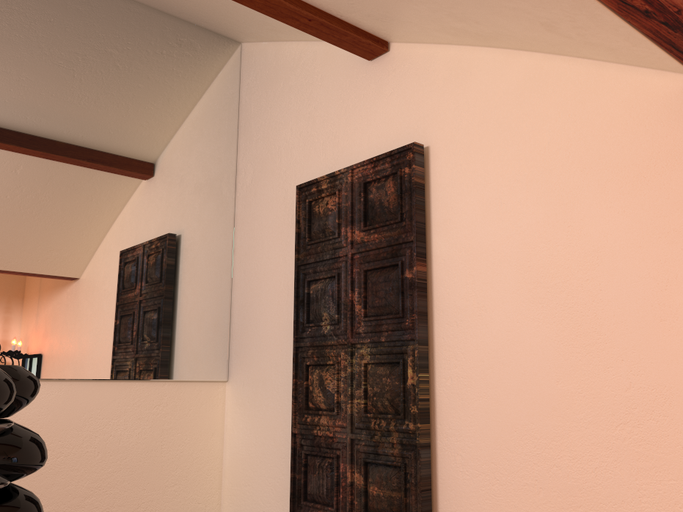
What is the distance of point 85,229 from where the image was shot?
259 cm

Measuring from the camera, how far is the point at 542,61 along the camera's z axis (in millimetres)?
1905

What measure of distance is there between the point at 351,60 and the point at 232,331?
4.20 feet

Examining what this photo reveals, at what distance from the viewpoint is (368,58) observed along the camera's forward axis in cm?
248

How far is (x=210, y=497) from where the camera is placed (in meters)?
2.78

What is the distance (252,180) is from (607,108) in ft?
5.57

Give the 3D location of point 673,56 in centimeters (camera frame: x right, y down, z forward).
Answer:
(75, -45, 148)

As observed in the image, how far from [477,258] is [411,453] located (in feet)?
2.05

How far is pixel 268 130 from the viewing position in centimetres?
298

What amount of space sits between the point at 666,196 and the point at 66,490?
224cm

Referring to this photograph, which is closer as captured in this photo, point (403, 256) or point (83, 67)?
point (403, 256)

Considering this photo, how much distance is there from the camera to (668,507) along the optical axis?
4.76 ft

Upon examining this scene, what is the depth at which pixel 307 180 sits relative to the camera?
2.68 meters

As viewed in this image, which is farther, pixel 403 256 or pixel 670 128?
pixel 403 256

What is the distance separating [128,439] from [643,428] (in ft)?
6.30

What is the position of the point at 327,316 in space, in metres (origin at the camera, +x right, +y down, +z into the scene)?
(-0.05, 0.22, 2.34)

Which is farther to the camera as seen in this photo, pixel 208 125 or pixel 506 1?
pixel 208 125

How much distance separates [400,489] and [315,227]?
999mm

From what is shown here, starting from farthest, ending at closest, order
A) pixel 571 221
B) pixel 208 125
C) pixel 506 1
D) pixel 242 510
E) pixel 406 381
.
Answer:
pixel 208 125 > pixel 242 510 > pixel 406 381 > pixel 571 221 > pixel 506 1

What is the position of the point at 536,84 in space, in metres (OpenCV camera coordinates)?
(0.57, -0.50, 1.90)

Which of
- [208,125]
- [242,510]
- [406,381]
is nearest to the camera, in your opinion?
[406,381]

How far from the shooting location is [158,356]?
2699 millimetres

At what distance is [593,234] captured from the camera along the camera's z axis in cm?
168
